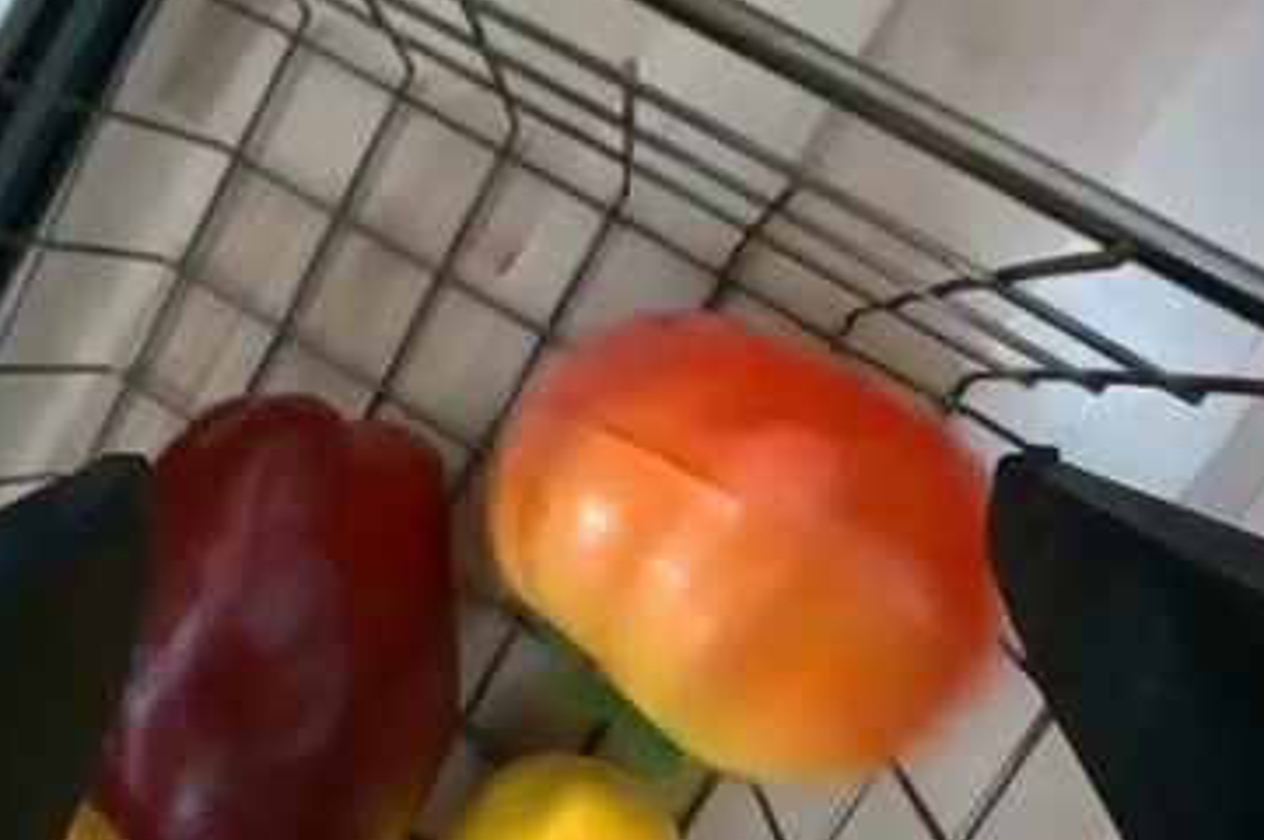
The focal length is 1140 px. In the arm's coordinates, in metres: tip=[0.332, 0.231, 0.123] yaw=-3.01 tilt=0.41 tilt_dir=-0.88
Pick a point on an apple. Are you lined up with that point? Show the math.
Apple: pixel (274, 645)
Spot straight below the gripper: (629, 440)
Gap right in the picture: about -0.057 m
Gap up in the picture: about -0.037 m
Picture right, in the arm's axes = (cos(yaw), sin(yaw)) = (cos(-3.01), sin(-3.01)) = (-0.991, -0.131)
Picture up, in the arm's axes = (-sin(yaw), cos(yaw)) = (0.131, -0.991)
Move = gap right * picture right + gap up * picture up = -0.057 * (-0.991, -0.131) + (-0.037) * (0.131, -0.991) = (0.052, 0.044) m
Target = tip + move = (0.332, 0.231) + (0.052, 0.044) = (0.384, 0.275) m
Length of the move = sqrt(0.052^2 + 0.044^2) = 0.068 m
Lined up (within 0.02 m)? 0.068 >= 0.02, so no
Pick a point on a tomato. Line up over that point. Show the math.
Tomato: pixel (744, 544)
Spot straight below the gripper: (629, 440)
Gap right in the picture: about 0.015 m
Gap up in the picture: about -0.013 m
Picture right, in the arm's axes = (cos(yaw), sin(yaw)) = (cos(-3.01), sin(-3.01)) = (-0.991, -0.131)
Picture up, in the arm's axes = (-sin(yaw), cos(yaw)) = (0.131, -0.991)
Move = gap right * picture right + gap up * picture up = 0.015 * (-0.991, -0.131) + (-0.013) * (0.131, -0.991) = (-0.017, 0.011) m
Target = tip + move = (0.332, 0.231) + (-0.017, 0.011) = (0.315, 0.242) m
Length of the move = sqrt((-0.017)^2 + 0.011^2) = 0.02025 m
Lined up before the move (within 0.02 m)? 0.02025 >= 0.02, so no
